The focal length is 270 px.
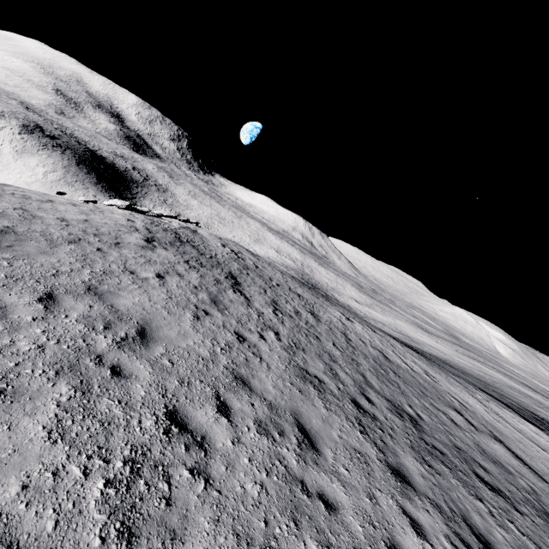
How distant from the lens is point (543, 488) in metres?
9.80

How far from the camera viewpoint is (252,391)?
6219mm

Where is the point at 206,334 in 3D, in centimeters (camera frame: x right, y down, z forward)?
(-187, 164, 754)

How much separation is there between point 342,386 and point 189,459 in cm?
620

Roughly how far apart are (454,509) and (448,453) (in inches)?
110

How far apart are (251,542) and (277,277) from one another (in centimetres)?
1838

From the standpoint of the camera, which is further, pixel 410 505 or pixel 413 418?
pixel 413 418

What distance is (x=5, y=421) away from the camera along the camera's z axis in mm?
3217

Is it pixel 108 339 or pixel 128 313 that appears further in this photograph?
pixel 128 313

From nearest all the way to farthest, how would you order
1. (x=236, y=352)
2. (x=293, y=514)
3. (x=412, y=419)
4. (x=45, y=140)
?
(x=293, y=514) < (x=236, y=352) < (x=412, y=419) < (x=45, y=140)

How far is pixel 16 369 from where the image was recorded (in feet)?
12.7

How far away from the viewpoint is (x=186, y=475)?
12.2ft

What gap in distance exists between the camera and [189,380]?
216 inches

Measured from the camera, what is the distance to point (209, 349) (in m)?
6.91

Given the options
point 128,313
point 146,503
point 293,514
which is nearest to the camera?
point 146,503

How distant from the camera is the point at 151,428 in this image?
4.09 m

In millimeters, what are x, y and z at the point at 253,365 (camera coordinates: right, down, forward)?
(-557, 2422, 7277)

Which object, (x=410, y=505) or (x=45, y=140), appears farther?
(x=45, y=140)

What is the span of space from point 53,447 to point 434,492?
7.52 meters

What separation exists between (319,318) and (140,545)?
1382cm

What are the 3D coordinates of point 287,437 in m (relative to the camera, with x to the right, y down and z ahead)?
(0.26, 3.23, 5.42)

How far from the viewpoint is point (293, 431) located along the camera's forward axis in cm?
568

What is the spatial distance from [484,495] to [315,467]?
575 centimetres
